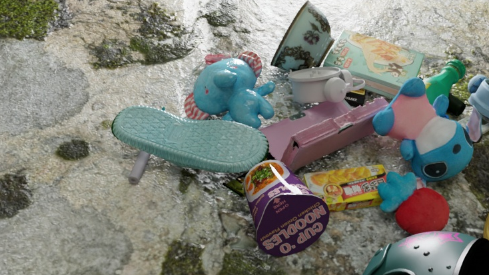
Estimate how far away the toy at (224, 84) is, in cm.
115.6
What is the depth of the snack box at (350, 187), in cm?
107.8
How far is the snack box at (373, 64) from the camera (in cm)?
132.5
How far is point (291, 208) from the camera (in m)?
0.919
